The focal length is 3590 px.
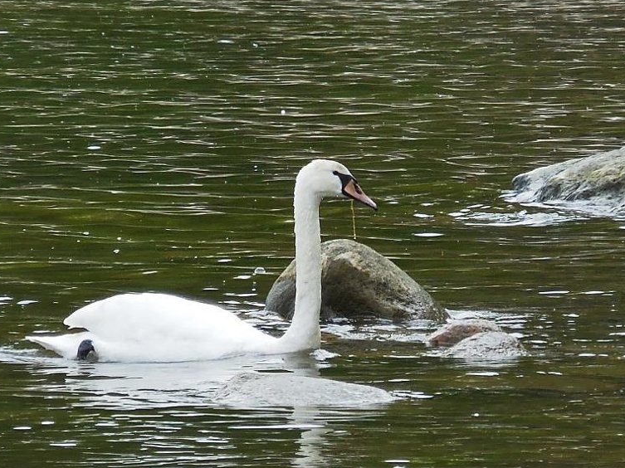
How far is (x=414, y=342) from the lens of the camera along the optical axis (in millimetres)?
18460

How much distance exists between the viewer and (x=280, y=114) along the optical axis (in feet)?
118

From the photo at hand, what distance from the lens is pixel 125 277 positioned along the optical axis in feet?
70.7

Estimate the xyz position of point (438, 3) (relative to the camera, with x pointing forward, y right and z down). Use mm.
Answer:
(58827, 2069, -3776)

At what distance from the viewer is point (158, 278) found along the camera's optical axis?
21.5m

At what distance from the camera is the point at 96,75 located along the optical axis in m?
43.2

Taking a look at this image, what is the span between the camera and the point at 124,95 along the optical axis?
1558 inches

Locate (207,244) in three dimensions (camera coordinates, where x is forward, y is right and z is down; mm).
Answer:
(23588, -687, 68)

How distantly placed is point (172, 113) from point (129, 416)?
849 inches

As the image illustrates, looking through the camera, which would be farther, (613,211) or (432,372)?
(613,211)

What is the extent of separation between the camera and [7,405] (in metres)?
15.7

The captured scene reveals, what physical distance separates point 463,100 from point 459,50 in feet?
28.9

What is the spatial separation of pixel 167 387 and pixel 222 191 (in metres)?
11.3

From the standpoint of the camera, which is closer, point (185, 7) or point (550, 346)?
point (550, 346)

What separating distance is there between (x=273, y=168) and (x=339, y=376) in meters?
12.8

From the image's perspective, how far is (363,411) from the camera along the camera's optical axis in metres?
15.2

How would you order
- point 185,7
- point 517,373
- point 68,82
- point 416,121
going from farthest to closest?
point 185,7 > point 68,82 > point 416,121 > point 517,373

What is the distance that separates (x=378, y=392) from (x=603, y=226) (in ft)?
29.8

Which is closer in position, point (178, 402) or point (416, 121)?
point (178, 402)

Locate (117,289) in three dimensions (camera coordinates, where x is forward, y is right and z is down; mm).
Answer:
(20903, -1136, 321)

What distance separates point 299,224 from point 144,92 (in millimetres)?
20871

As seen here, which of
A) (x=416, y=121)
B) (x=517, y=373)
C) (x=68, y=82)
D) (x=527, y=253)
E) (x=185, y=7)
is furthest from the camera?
(x=185, y=7)

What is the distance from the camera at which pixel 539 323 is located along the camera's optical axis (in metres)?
18.7
